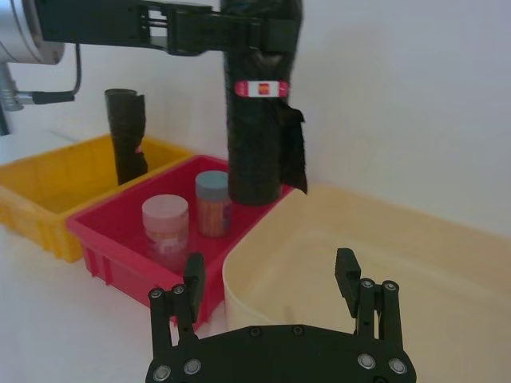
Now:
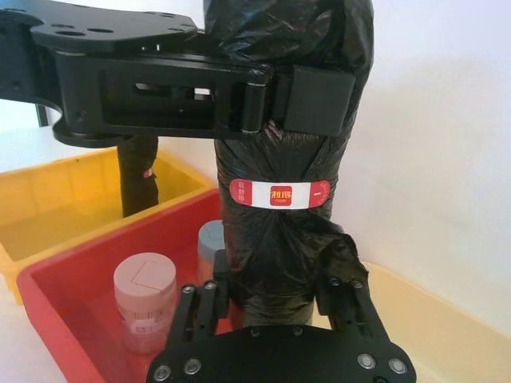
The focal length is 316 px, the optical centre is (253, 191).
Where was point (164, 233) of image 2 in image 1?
[164, 191]
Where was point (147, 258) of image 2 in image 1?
[163, 197]
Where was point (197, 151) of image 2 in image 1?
[174, 131]
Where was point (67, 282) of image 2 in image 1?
[98, 229]
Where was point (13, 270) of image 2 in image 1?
[58, 219]
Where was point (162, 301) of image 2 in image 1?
[182, 222]
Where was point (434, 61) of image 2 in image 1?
[343, 31]
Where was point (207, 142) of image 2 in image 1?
[184, 119]
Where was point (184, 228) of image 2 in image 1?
[177, 188]
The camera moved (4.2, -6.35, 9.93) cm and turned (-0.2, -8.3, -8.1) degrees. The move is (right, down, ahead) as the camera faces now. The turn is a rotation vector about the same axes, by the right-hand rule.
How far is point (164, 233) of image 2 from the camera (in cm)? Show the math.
Match in image 1: (164, 191)
Lens distortion: small
Without the rotation = (164, 191) rotated by (0.2, 8.3, 8.1) degrees = (213, 181)
Shift in y = 181 − 233 = -52 px
Pixels from centre = 181 − 191 = -10 px
Depth = (focal length × move down − pixels from centre × move ahead) ÷ shift = (316 × (-6.35) − (-10) × 9.93) ÷ (-52) = (-2006.6 − (-99.3)) ÷ (-52) = -1907.3 ÷ (-52) = 36.7 cm
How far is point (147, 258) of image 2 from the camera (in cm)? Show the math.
Match in image 1: (163, 197)
Lens distortion: small
Without the rotation = (163, 197) rotated by (0.2, 8.3, 8.1) degrees = (211, 187)
Shift in y = 187 − 258 = -71 px
Pixels from centre = 187 − 191 = -4 px
Depth = (focal length × move down − pixels from centre × move ahead) ÷ shift = (316 × (-6.35) − (-4) × 9.93) ÷ (-71) = (-2006.6 − (-39.72)) ÷ (-71) = -1966.88 ÷ (-71) = 27.7 cm
